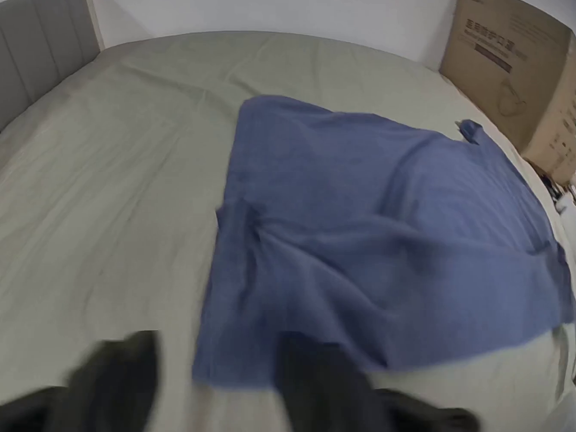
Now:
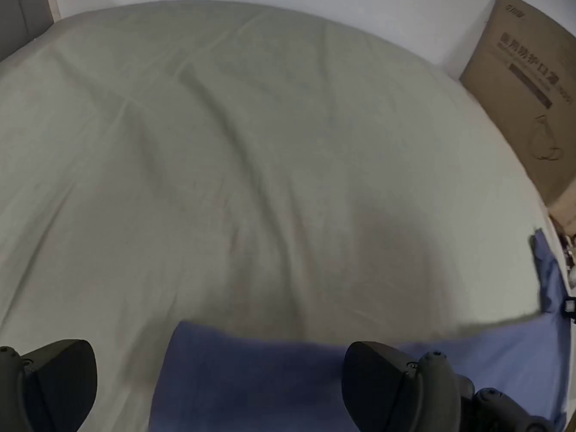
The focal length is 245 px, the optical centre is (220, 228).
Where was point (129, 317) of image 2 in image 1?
[232, 156]
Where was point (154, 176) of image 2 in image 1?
[231, 116]
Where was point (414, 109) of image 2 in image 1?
[378, 89]
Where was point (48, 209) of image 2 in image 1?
[176, 129]
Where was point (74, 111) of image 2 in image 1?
[171, 95]
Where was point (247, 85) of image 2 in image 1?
[268, 82]
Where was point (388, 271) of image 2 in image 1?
[350, 146]
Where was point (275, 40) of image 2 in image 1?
[282, 58]
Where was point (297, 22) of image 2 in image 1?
[296, 43]
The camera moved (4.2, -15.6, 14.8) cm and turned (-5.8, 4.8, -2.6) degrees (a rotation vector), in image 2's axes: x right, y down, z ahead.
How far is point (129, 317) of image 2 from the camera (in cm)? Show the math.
Match in image 1: (232, 156)
Lens distortion: too large to triangulate
Estimated depth ~ 11.6 cm
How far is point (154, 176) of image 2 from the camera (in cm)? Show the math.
Match in image 1: (231, 116)
Lens distortion: too large to triangulate
Estimated depth ~ 16.1 cm
